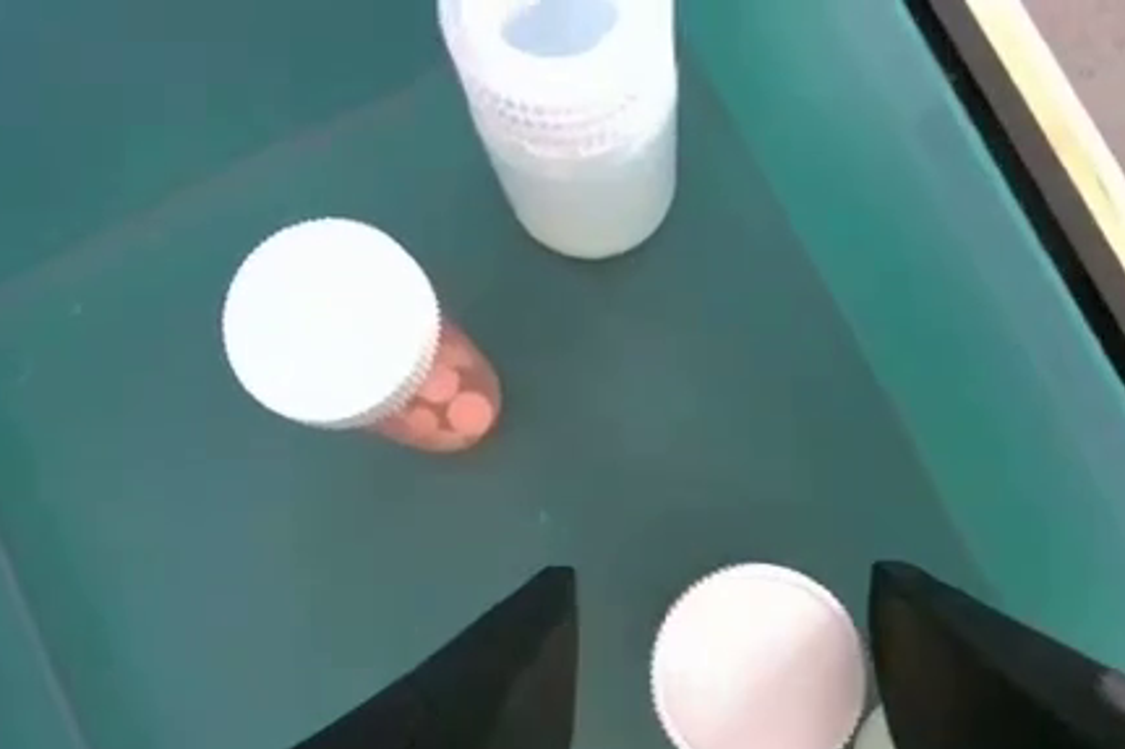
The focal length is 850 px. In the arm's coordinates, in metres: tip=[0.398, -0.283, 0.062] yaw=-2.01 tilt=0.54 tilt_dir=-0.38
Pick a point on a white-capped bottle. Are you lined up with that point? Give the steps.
White-capped bottle: at (755, 672)
Spot straight below the gripper: (741, 607)
Error right in the image ≈ 0.002 m
Error up in the image ≈ -0.008 m
Image right, in the arm's axes = (cos(yaw), sin(yaw)) = (cos(-2.01), sin(-2.01)) = (-0.425, -0.905)
Image up, in the arm's axes = (-sin(yaw), cos(yaw)) = (0.905, -0.425)
Move = error right * image right + error up * image up = 0.002 * (-0.425, -0.905) + (-0.008) * (0.905, -0.425) = (-0.008, 0.002) m
New position = tip + move = (0.398, -0.283) + (-0.008, 0.002) = (0.390, -0.281) m
Distance to move = sqrt((-0.008)^2 + 0.002^2) = 0.008 m
Lined up (within 0.02 m)? 0.008 < 0.02, so yes
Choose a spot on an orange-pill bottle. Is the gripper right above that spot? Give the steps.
Orange-pill bottle: at (353, 332)
Spot straight below the gripper: (741, 607)
Error right in the image ≈ -0.050 m
Error up in the image ≈ 0.034 m
Image right, in the arm's axes = (cos(yaw), sin(yaw)) = (cos(-2.01), sin(-2.01)) = (-0.425, -0.905)
Image up, in the arm's axes = (-sin(yaw), cos(yaw)) = (0.905, -0.425)
Move = error right * image right + error up * image up = -0.050 * (-0.425, -0.905) + 0.034 * (0.905, -0.425) = (0.052, 0.031) m
New position = tip + move = (0.398, -0.283) + (0.052, 0.031) = (0.450, -0.252) m
Distance to move = sqrt(0.052^2 + 0.031^2) = 0.061 m
Lined up (within 0.02 m)? 0.061 >= 0.02, so no
